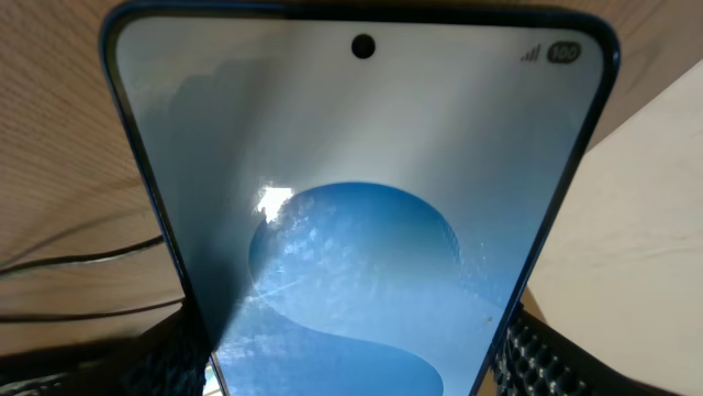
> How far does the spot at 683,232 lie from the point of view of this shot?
0.398 m
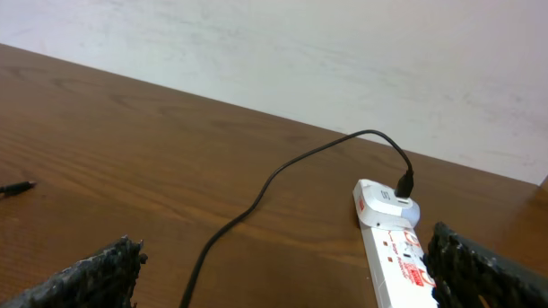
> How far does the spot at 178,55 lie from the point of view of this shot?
0.583 m
